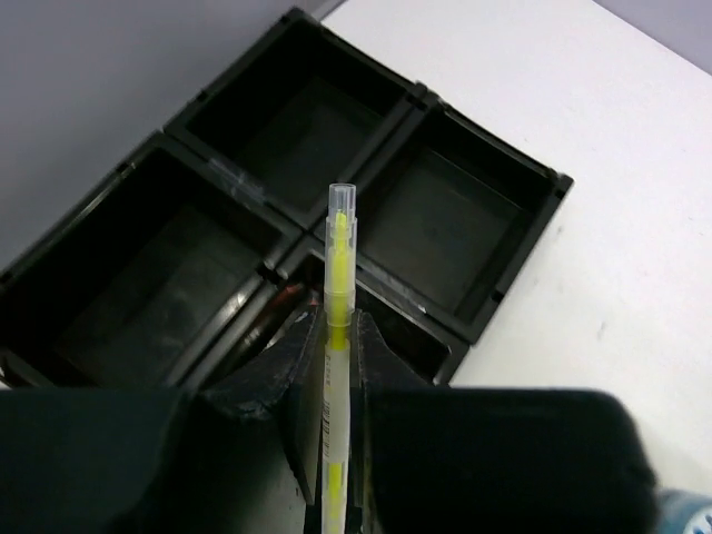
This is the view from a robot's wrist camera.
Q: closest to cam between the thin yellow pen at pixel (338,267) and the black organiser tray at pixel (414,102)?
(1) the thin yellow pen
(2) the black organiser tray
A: (1) the thin yellow pen
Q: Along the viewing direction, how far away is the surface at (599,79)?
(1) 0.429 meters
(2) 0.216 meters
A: (1) 0.429 meters
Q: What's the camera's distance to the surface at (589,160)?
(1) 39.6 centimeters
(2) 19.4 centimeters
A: (1) 39.6 centimeters
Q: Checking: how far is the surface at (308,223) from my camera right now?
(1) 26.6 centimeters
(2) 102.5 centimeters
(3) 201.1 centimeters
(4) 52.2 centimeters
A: (1) 26.6 centimeters
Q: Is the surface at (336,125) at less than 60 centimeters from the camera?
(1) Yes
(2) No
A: (1) Yes
